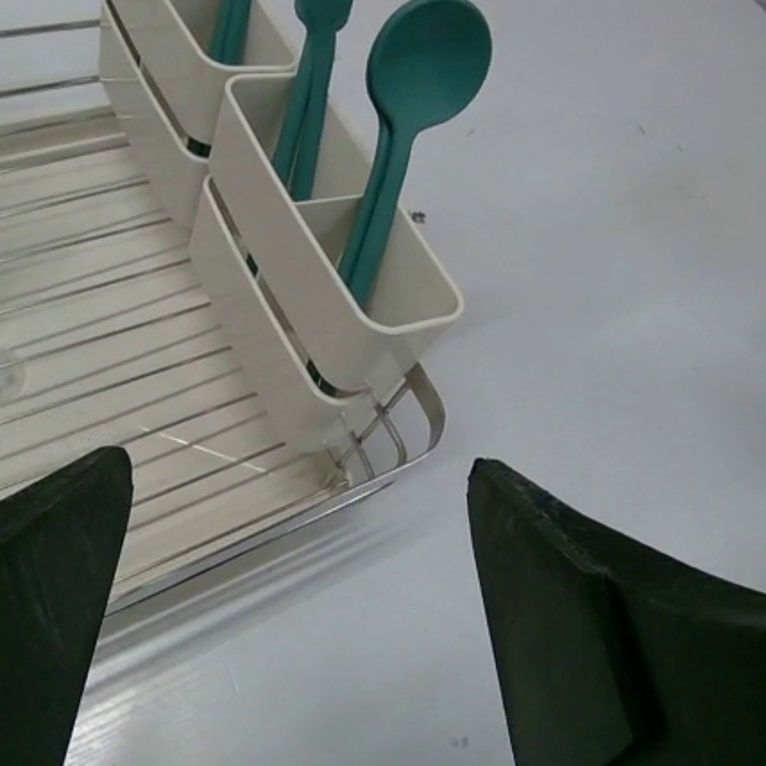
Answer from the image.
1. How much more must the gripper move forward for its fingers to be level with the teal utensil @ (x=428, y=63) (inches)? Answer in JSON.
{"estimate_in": 6.3}
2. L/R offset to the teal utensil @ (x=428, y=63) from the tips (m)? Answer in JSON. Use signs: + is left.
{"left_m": -0.041}
